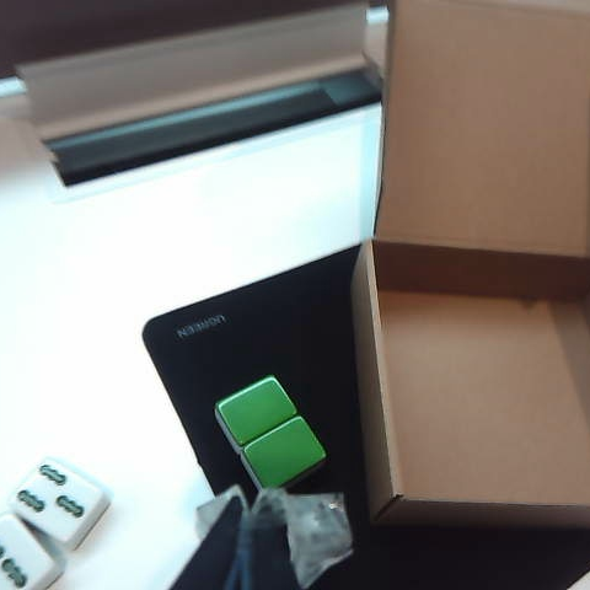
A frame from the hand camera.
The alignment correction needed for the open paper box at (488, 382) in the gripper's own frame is 14 centimeters to the right and 18 centimeters down.
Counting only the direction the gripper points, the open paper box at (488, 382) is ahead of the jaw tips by 27 centimeters.
